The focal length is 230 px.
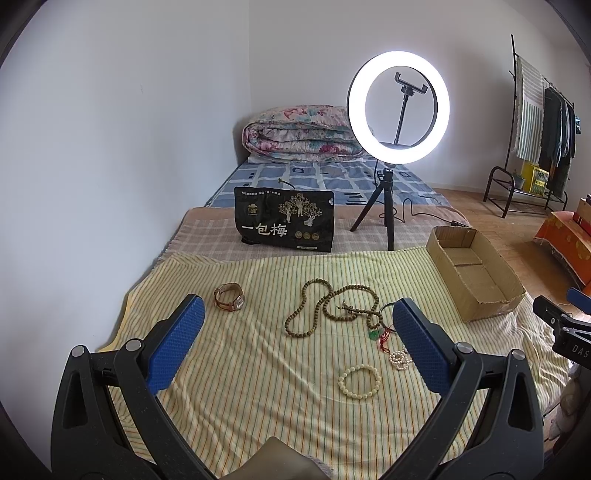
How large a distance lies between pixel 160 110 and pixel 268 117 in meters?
0.740

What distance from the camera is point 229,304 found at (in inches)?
14.65

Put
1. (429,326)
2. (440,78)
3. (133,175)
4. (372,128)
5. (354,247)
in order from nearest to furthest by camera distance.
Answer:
1. (429,326)
2. (440,78)
3. (133,175)
4. (354,247)
5. (372,128)

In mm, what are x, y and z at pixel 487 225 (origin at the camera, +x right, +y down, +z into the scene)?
(1408, -56, 1234)

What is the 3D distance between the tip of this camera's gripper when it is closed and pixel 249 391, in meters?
0.238

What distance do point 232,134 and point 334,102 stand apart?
82.7 cm

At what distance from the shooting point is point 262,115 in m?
1.118

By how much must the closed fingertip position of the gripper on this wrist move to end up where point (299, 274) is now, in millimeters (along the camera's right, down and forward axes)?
(7, 52, 333)

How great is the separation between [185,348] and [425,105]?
204.2 centimetres

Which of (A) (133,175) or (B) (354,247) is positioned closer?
(A) (133,175)

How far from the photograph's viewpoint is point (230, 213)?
0.693 meters

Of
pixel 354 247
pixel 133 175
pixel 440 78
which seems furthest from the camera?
pixel 354 247

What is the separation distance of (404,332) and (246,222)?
19.00 inches

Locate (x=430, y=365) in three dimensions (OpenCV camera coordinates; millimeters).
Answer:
(51, 51, 65)

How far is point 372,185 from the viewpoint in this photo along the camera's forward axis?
0.958 metres

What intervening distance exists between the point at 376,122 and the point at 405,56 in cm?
142.9

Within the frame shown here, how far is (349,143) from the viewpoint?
3.970 feet

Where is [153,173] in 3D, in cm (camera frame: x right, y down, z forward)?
(-36.5, -15.1, 48.4)

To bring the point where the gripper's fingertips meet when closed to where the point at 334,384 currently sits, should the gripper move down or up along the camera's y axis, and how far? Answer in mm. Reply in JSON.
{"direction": "down", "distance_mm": 182}

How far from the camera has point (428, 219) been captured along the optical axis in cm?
65.3

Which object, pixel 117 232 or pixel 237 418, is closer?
pixel 237 418

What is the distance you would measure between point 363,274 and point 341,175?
0.710 meters

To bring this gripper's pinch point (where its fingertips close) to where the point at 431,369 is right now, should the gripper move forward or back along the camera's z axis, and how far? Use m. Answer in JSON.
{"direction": "back", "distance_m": 0.068}

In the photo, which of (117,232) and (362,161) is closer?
(117,232)

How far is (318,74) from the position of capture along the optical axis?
1.344 meters

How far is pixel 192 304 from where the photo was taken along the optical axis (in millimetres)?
95

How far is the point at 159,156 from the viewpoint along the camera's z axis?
1.657 feet
